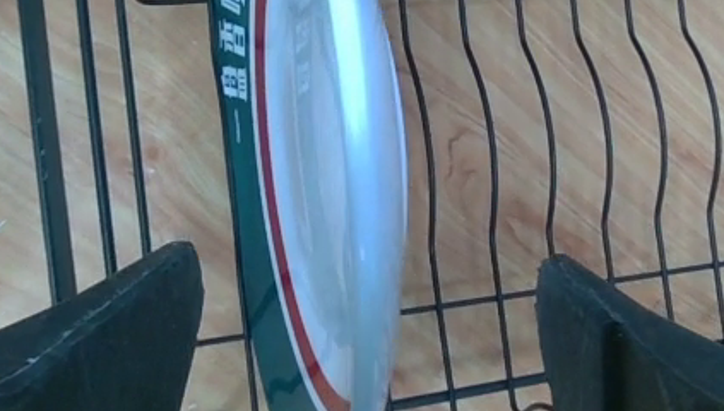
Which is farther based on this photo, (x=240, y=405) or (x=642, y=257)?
(x=642, y=257)

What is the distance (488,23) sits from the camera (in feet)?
1.07

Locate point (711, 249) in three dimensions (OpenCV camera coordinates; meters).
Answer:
(0.167, 0.021, 0.343)

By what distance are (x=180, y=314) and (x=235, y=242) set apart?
0.17 metres

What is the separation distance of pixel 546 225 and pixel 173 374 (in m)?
0.23

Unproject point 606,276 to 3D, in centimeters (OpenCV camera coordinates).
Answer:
(11.5, 3.3, 34.0)

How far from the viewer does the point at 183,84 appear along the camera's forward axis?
0.31 meters

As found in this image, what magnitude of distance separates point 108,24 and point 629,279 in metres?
0.26

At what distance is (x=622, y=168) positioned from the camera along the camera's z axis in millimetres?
340

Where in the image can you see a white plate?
[319, 110]

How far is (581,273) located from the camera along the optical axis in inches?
5.03

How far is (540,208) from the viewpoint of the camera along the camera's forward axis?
33.3 cm

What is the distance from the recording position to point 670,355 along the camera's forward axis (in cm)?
8.8

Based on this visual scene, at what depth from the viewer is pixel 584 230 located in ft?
1.10

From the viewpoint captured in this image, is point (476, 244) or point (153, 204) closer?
point (153, 204)

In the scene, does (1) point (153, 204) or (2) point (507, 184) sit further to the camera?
(2) point (507, 184)

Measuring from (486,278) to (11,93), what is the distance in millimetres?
214

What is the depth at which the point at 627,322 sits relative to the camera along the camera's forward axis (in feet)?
0.33
